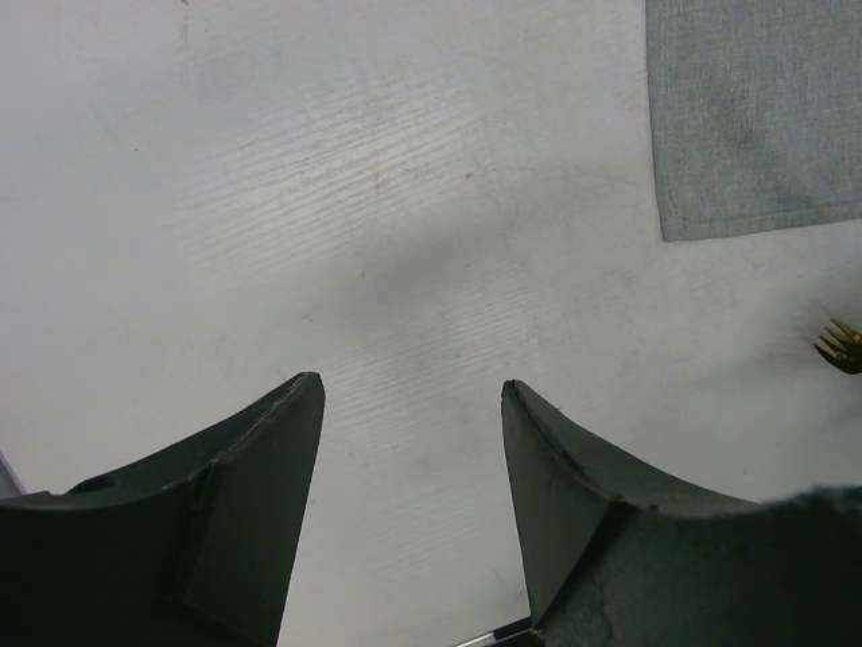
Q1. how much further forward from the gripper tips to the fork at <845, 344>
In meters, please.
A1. About 0.110 meters along the axis.

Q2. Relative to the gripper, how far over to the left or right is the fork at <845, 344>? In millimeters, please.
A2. Roughly 248 millimeters to the right for the fork at <845, 344>.

